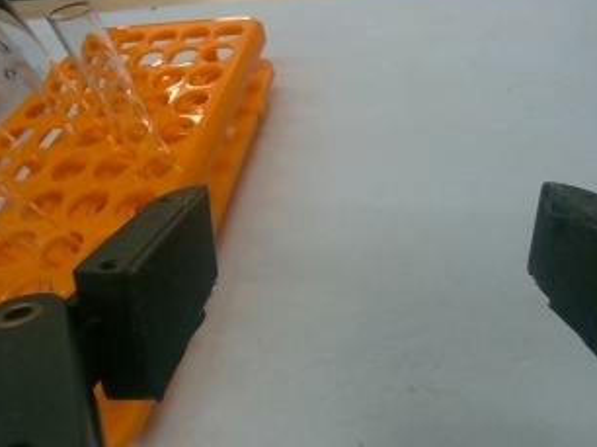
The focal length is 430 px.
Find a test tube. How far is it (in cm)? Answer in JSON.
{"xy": [75, 22], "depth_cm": 14.0}
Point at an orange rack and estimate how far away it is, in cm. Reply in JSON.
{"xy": [198, 69], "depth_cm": 23.4}
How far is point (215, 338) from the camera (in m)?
0.18
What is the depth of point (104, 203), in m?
0.18
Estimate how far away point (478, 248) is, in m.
0.19
